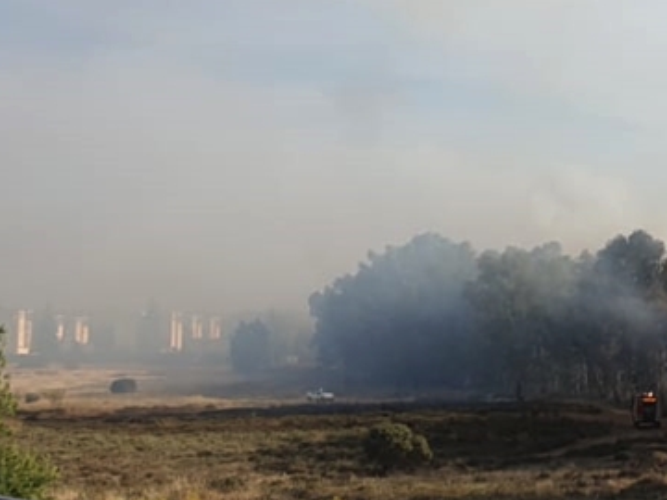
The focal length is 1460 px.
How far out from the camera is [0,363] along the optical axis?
24.4 meters

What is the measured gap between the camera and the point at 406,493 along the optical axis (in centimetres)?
6085

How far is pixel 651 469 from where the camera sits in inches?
2891

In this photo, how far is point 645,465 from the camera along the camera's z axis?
75617mm

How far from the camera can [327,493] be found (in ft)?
192

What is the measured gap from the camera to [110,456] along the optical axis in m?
79.0

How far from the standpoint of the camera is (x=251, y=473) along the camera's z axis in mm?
70937
